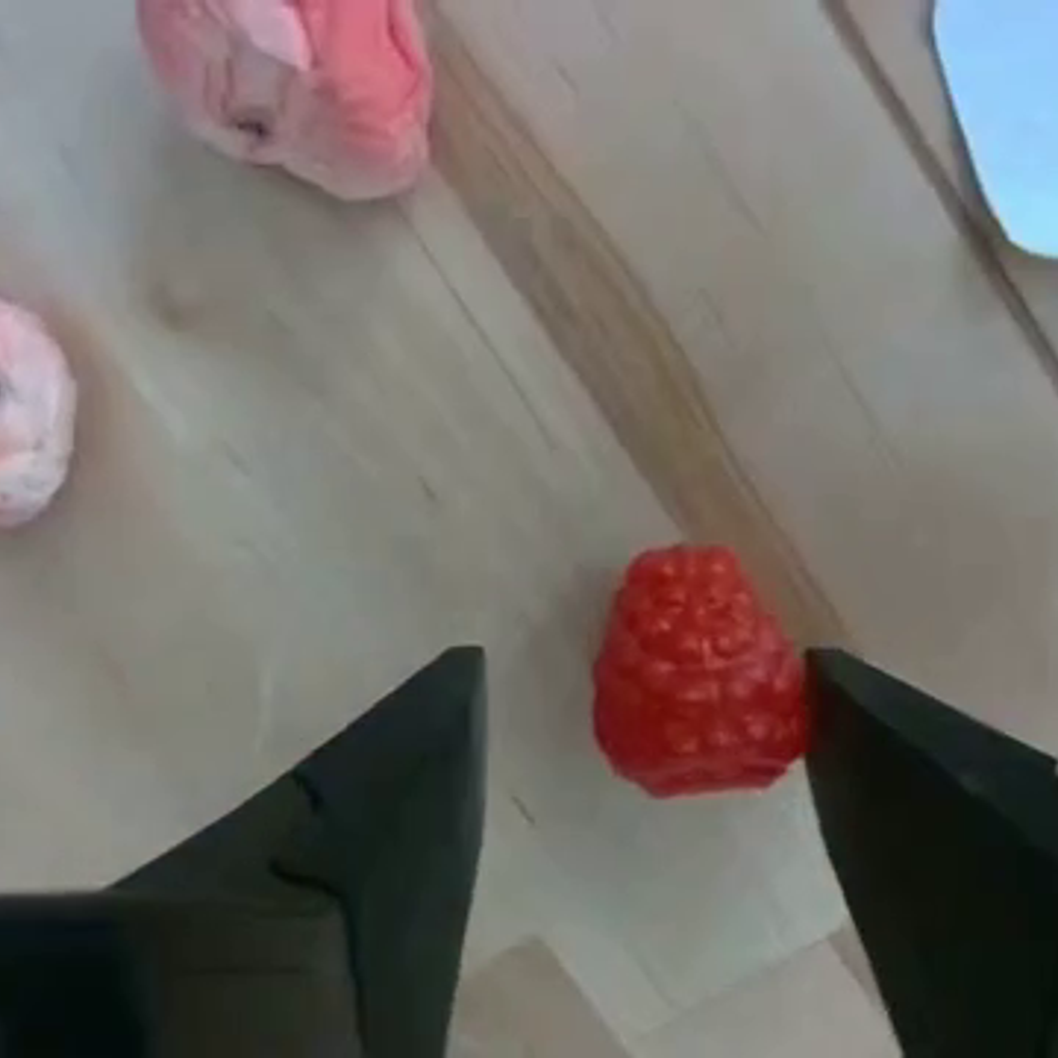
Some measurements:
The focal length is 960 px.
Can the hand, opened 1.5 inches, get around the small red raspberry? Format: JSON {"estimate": true}
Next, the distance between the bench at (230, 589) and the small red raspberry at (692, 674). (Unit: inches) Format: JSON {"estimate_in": 2.2}
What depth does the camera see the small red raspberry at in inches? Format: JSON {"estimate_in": 3.8}
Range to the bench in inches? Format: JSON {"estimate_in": 4.5}
